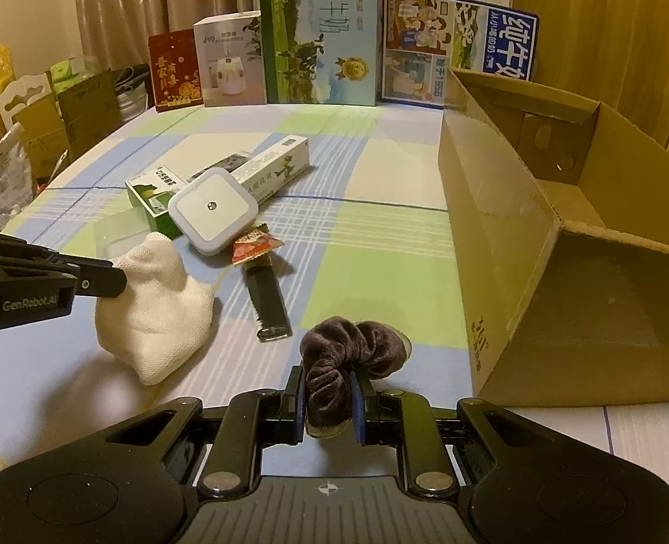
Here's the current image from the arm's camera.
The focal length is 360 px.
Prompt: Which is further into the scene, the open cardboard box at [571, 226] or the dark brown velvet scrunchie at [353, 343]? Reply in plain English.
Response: Out of the open cardboard box at [571, 226] and the dark brown velvet scrunchie at [353, 343], the one further from the camera is the dark brown velvet scrunchie.

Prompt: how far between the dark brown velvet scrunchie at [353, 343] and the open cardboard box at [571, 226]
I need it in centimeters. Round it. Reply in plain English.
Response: The dark brown velvet scrunchie at [353, 343] and the open cardboard box at [571, 226] sit about 10cm from each other.

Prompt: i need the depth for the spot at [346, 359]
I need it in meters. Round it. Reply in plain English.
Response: The spot at [346, 359] lies at roughly 0.14m from the camera.

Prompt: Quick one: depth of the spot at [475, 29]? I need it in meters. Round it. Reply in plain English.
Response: In camera coordinates, the spot at [475, 29] has a depth of 0.50m.

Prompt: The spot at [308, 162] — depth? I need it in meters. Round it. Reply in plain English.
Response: Looking through the camera, the spot at [308, 162] is about 0.42m away.

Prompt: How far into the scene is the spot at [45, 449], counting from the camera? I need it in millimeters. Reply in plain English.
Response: The z-distance from the camera to the spot at [45, 449] is 162mm.

